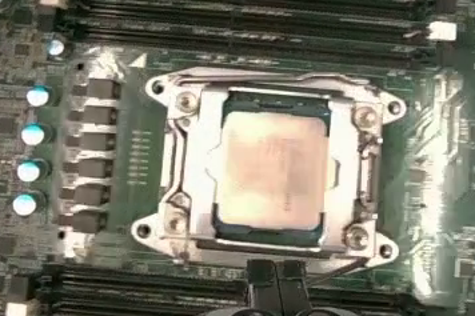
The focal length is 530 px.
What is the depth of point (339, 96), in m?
0.207
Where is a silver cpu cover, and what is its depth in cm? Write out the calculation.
Location: (260, 175)
Endpoints: (163, 164), (376, 176)
Apparent span = √((376 - 163)² + (176 - 164)²) = 213 px
True span ≈ 8.2 cm
Distance = focal length × true span / apparent span = 530 × 8.2 / 213 = 20.4 cm
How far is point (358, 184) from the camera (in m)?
0.202
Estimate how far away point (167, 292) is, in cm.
20.1
